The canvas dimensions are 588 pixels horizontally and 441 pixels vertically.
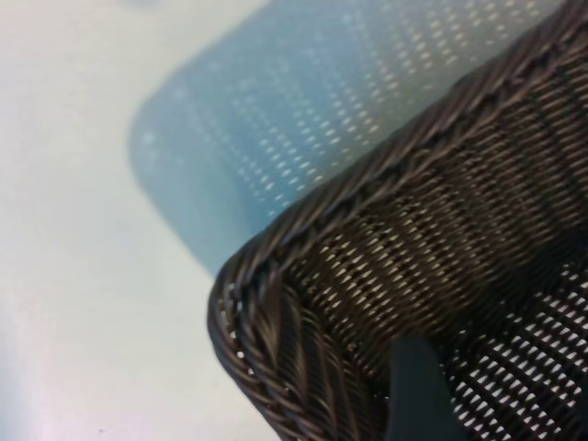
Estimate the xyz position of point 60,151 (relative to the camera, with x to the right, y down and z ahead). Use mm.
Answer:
(-96, -23, 193)

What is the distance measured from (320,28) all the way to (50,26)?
0.10 m

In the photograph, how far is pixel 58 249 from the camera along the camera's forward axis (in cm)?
20.7

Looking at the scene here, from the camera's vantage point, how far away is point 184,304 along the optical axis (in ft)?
0.76

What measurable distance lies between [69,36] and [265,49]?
0.07 m

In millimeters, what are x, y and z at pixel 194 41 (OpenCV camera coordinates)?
(-43, -67, 193)

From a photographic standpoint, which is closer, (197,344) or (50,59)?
(50,59)

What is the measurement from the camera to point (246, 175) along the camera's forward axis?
8.59 inches

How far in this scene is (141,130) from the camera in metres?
0.20

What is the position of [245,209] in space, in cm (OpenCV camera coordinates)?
(-2.5, 0.1, 22.3)

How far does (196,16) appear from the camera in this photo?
0.19 metres

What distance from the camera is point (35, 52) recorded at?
0.18 meters

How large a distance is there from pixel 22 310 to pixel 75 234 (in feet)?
0.14

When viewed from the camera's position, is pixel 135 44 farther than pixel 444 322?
No

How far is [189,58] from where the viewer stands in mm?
194

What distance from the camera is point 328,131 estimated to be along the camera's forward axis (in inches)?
8.73

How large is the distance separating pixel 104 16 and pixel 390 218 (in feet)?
0.49

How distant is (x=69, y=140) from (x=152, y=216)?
0.150 feet

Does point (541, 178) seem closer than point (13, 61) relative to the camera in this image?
No

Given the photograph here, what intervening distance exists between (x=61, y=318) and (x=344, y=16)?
0.607 ft

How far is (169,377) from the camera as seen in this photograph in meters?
0.25
